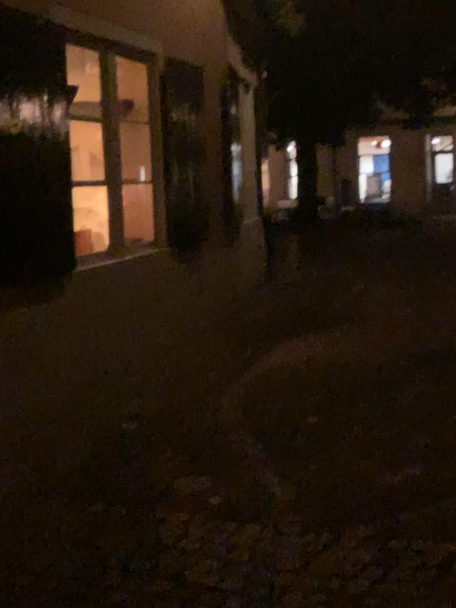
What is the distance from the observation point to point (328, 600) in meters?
3.01

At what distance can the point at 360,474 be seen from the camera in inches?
160

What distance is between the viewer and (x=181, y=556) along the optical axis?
3357mm

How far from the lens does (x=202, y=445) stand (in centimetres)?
455

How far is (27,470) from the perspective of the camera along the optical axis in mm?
4263

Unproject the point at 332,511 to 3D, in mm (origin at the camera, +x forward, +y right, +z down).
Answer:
(3689, 433, 847)

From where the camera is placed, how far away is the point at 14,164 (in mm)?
4696

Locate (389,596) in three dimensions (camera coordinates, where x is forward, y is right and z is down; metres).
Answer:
(2.98, 0.54, 0.96)

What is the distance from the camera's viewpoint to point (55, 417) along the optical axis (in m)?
4.86

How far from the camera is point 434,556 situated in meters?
3.22

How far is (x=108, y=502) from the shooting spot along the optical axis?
3.87 metres

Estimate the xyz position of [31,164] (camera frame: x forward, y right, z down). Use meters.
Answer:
(4.84, -1.09, -0.77)
